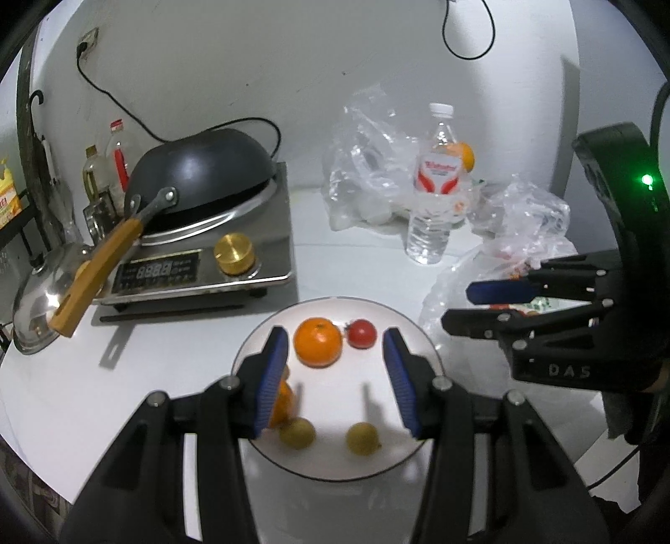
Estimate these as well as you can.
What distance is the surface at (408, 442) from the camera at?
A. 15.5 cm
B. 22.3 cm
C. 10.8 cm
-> A
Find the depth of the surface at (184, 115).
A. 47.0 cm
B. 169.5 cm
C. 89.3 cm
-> A
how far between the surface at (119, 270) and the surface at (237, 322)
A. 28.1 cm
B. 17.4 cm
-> B
